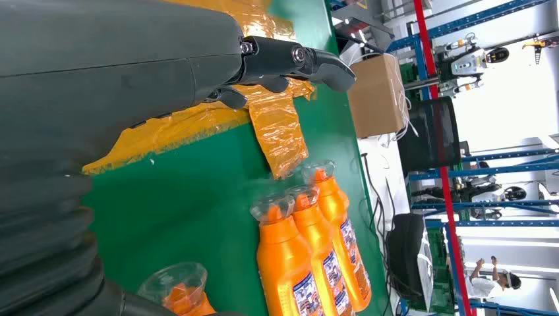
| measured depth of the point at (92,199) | 0.228 metres |
